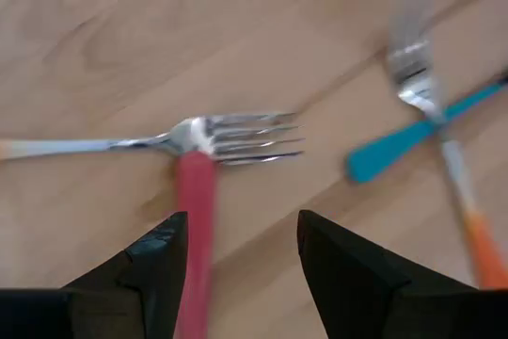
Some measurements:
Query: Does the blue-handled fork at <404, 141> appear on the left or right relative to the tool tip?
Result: Right
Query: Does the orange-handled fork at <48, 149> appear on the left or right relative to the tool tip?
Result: Left
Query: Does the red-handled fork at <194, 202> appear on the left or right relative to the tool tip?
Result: Left
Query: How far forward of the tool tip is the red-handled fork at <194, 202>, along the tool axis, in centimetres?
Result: 5.0cm
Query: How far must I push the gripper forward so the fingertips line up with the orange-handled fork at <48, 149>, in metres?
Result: 0.054m
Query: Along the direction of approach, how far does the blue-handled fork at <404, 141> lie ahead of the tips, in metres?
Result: 0.077m
